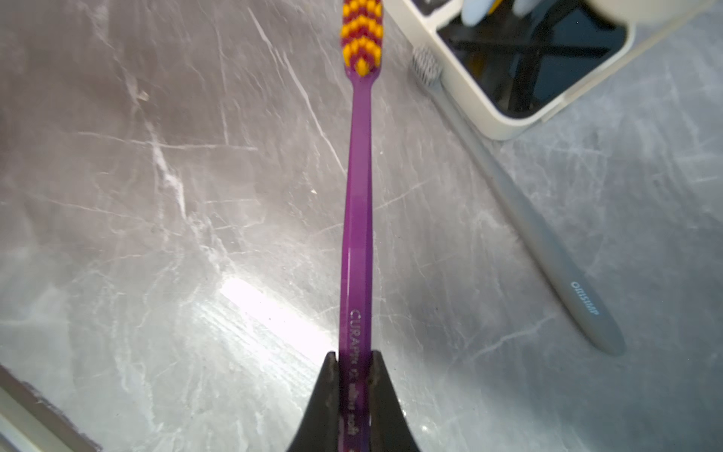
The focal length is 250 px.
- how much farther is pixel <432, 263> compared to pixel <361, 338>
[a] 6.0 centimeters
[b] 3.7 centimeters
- [a] 6.0 centimeters
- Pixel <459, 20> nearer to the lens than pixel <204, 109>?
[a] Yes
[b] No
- [a] Yes
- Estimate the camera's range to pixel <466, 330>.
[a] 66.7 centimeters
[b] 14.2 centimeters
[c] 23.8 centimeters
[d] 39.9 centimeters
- [b] 14.2 centimeters
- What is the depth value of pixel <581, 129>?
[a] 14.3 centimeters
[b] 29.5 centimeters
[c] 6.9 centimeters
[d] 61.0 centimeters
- [a] 14.3 centimeters
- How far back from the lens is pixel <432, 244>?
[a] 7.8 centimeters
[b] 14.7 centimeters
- [b] 14.7 centimeters
